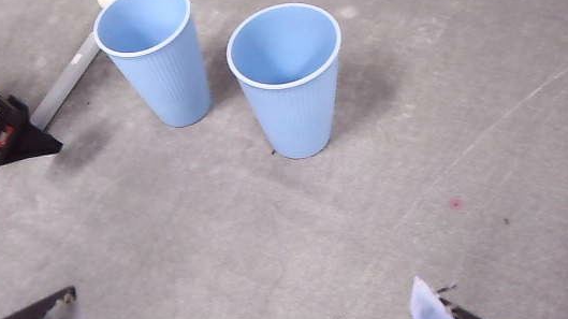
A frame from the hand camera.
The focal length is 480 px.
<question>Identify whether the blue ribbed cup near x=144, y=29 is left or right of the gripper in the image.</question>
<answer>Looks like left.</answer>
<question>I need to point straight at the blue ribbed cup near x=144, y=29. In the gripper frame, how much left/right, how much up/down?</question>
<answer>It's 9.5 cm to the left and 6.4 cm up in the gripper's frame.</answer>
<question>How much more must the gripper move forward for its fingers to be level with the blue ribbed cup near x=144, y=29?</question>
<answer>I'd say 34.7 cm.</answer>
